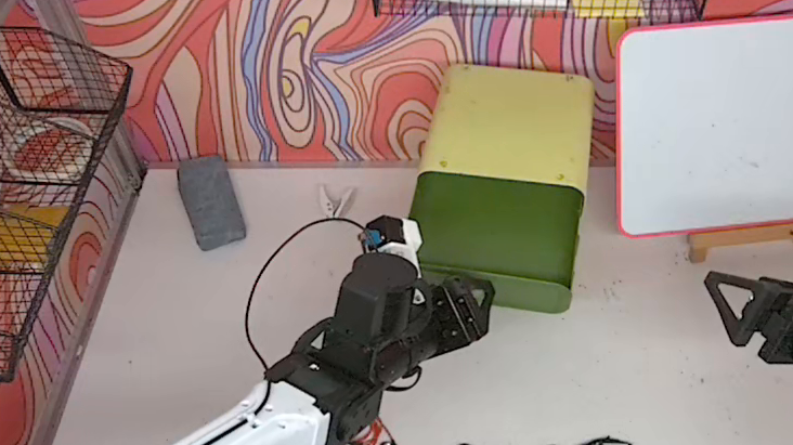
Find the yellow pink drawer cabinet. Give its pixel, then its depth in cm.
(494, 120), 97.3 cm
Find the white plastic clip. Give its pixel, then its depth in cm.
(332, 210), 114.4 cm
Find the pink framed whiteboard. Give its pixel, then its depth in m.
(738, 122), 1.027 m
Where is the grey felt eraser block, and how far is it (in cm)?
(206, 184), 116.6 cm
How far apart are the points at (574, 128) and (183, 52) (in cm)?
55.7
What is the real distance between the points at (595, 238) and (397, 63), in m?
0.374
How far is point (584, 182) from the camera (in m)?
0.907
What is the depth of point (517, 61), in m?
1.132
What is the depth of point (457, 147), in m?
0.945
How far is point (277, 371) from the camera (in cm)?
63.1
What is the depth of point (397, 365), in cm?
70.8
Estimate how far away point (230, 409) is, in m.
0.571
